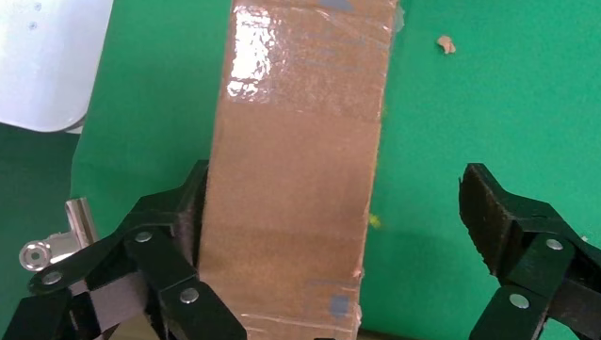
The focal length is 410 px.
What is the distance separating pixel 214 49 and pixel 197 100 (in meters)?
0.05

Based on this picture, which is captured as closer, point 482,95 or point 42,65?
point 482,95

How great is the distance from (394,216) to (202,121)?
0.683 ft

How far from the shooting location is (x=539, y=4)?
38.0 cm

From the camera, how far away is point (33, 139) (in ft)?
3.98

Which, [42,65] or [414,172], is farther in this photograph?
[42,65]

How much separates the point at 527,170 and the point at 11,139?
1.35 metres

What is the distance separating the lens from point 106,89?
41.1 centimetres

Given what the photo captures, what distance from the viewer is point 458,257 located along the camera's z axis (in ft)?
1.30

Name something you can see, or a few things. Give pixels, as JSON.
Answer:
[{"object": "box", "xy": [305, 111]}]

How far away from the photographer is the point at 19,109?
0.86 meters

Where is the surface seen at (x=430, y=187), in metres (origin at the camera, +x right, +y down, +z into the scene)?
(0.128, 0.017, 0.398)

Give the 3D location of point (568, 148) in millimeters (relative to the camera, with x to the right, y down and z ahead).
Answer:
(258, -21, 382)

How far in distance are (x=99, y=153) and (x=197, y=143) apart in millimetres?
100

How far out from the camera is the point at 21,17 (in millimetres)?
856

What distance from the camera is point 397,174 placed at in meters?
0.40

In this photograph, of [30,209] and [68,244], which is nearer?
[68,244]

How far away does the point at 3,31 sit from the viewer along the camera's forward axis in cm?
86.1
